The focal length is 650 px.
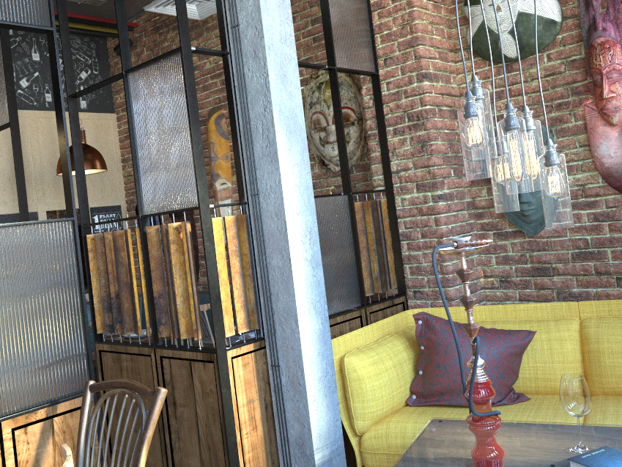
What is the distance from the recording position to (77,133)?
3242 mm

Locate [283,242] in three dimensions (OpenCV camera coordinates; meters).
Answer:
(-0.12, 0.04, 2.69)

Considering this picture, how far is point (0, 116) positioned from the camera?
3783 mm

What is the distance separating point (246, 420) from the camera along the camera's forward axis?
8.98ft

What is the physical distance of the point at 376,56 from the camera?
3.66 metres

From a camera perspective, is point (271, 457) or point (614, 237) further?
point (614, 237)

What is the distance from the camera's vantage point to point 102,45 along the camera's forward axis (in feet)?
19.7

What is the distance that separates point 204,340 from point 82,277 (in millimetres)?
1422

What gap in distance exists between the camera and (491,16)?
343cm

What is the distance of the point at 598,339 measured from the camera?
3042 mm

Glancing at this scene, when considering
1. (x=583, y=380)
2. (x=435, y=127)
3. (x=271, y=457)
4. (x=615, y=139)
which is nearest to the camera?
(x=583, y=380)

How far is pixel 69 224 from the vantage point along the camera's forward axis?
2.19 m

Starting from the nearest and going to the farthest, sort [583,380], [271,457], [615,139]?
[583,380] < [271,457] < [615,139]

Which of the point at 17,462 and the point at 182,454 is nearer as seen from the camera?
the point at 17,462

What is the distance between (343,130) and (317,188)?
117 centimetres

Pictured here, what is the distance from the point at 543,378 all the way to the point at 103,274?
2155 mm

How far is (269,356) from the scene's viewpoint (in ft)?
9.23

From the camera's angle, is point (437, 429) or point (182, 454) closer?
point (437, 429)

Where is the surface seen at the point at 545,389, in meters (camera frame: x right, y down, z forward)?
(1.09, 0.72, 3.11)

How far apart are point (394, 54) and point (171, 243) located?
171 centimetres

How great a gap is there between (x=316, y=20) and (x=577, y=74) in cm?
180

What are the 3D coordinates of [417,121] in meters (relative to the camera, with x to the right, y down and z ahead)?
(0.58, -0.61, 3.55)

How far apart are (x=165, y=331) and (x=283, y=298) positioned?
58 cm
